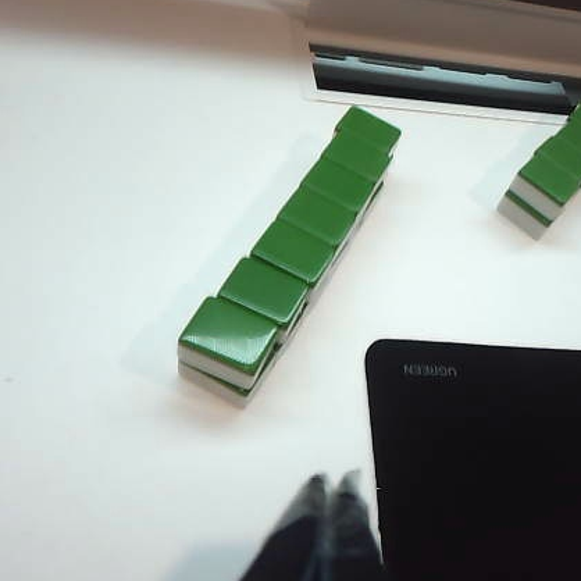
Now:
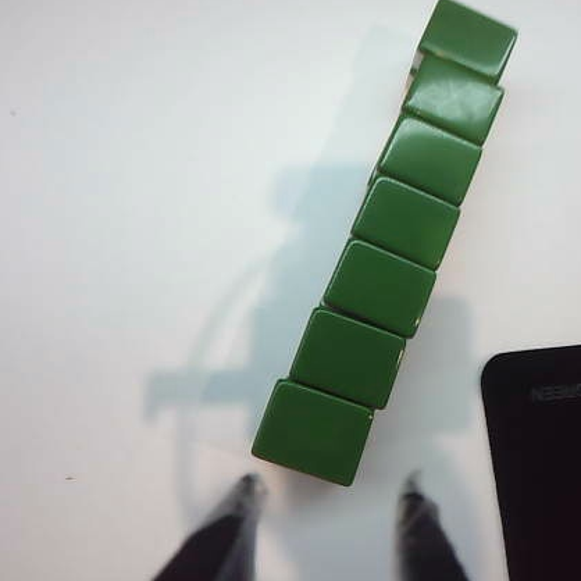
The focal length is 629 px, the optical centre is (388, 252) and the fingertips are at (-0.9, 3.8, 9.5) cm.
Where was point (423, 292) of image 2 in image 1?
[325, 255]
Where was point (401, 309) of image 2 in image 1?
[307, 263]
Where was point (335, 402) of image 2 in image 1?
[250, 314]
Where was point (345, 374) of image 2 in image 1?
[259, 298]
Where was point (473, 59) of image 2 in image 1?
[371, 140]
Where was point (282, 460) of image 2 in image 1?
[202, 347]
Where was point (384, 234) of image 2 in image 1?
[300, 218]
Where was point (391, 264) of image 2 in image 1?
[303, 236]
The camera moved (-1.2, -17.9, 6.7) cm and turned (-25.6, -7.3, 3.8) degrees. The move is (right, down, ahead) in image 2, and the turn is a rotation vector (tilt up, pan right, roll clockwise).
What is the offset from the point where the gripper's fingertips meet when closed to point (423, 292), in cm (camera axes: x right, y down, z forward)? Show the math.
Same point in image 1: (325, 255)
Lens distortion: small
Corrected for the turn = (325, 255) rotated by (25.6, 7.3, -3.8) degrees = (395, -43)
Disparity in y = -43 - 292 = -335 px
Pixels from centre = -43 - 252 = -295 px
Depth = (focal length * move down - pixels from centre * move ahead) / disparity = (629 * (-17.9) - (-295) * 6.7) / (-335) = (-11259.1 - (-1976.5)) / (-335) = -9282.6 / (-335) = 27.7 cm
Right of the camera = (x - centre x) * depth / focal length = (423 - 388) * 27.7 / 629 = 1.5 cm
Down from the camera = (y - centre y) * depth / focal length = (292 - 252) * 27.7 / 629 = 1.8 cm
From the fingertips = (right, down, depth) - fingertips = (1.5, 1.8, 27.7) - (-0.9, 3.8, 9.5) = (2.4, -2.0, 18.2) cm
Would the fingertips close on that exact spot? no
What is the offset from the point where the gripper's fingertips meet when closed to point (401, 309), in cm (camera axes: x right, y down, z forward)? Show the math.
Same point in image 1: (307, 263)
Lens distortion: small
Corrected for the turn = (307, 263) rotated by (25.6, 7.3, -3.8) degrees = (376, -32)
Disparity in y = -32 - 309 = -341 px
Pixels from centre = -32 - 252 = -284 px
Depth = (focal length * move down - pixels from centre * move ahead) / disparity = (629 * (-17.9) - (-284) * 6.7) / (-341) = (-11259.1 - (-1902.8)) / (-341) = -9356.3 / (-341) = 27.4 cm
Right of the camera = (x - centre x) * depth / focal length = (401 - 388) * 27.4 / 629 = 0.6 cm
Down from the camera = (y - centre y) * depth / focal length = (309 - 252) * 27.4 / 629 = 2.5 cm
From the fingertips = (right, down, depth) - fingertips = (0.6, 2.5, 27.4) - (-0.9, 3.8, 9.5) = (1.5, -1.3, 17.9) cm
Would the fingertips close on that exact spot? no
